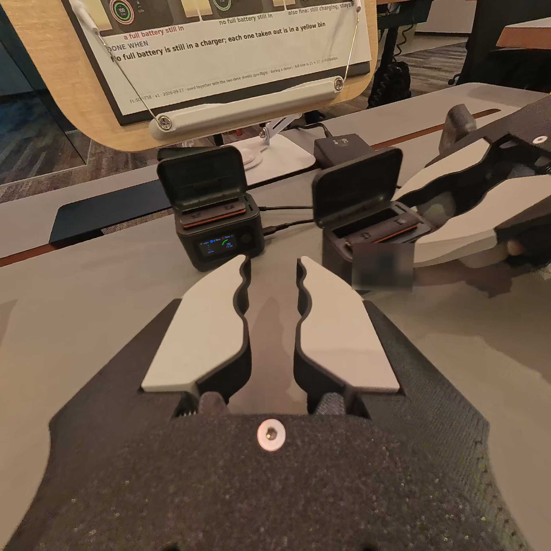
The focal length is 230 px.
Estimate depth: the point at 309,477. In meters, please.
0.043 meters.
Along the viewing direction, how far away is the point at 228,382 in meters?
0.070 meters.
How far is the point at 281,60 to the point at 196,266 in meters?
0.229 meters.
From where the camera sits, does the point at 45,145 lie nearer than the point at 281,60? Return a boolean.
False
